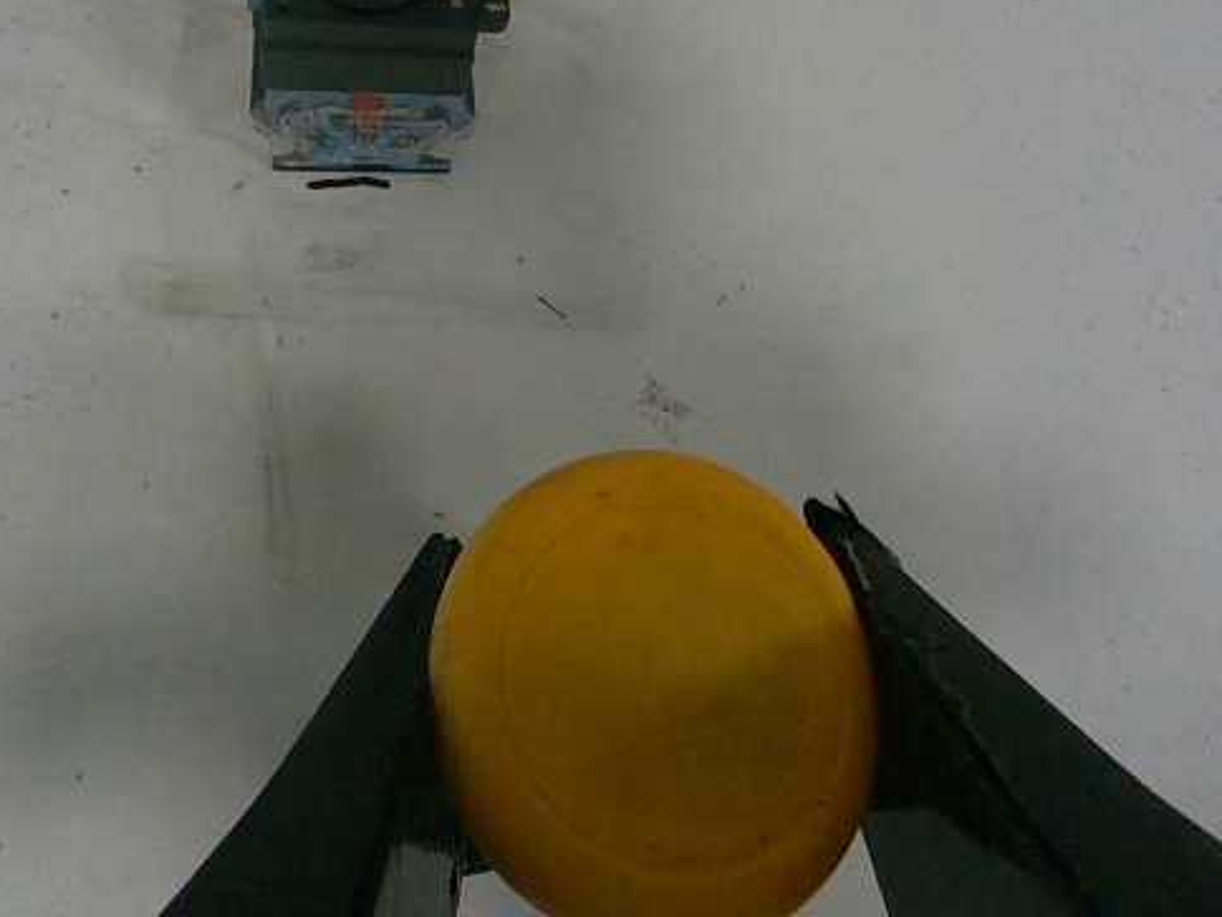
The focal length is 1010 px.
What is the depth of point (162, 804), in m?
0.140
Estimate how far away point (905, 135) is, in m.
0.208
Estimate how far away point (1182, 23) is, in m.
0.237
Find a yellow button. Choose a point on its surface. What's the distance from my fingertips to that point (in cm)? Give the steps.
Where the fingertips would meet: pixel (595, 548), depth ≈ 10.0 cm
Yellow button: pixel (652, 683), depth ≈ 7.7 cm
Forward = object depth − fingertip depth = 7.7 − 10.0 = -2.3 cm
Right of the fingertips ≈ 0.3 cm
Down from the fingertips ≈ 0.5 cm
Distance = √(forward² + right² + down²) = √((-2.3)² + 0.3² + 0.5²) = 2.4 cm
